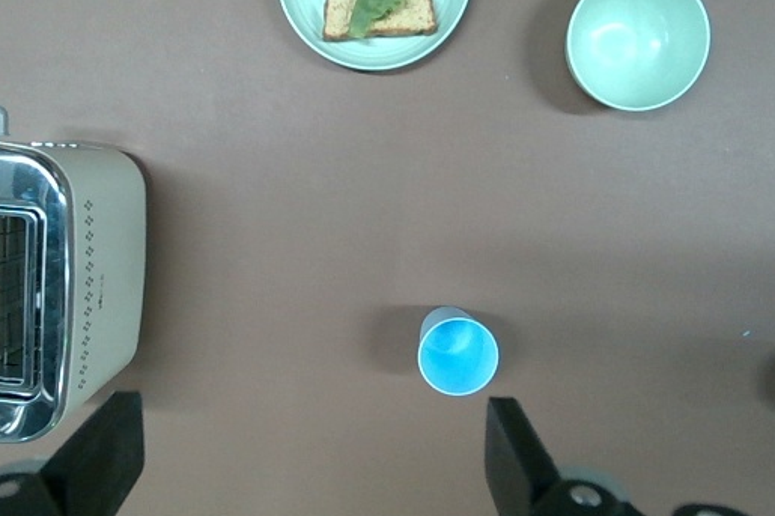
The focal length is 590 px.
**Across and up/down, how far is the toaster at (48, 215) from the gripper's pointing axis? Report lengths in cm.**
23.1 centimetres to the left / 3.0 centimetres up

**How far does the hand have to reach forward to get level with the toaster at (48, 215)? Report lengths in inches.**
~11.8 inches

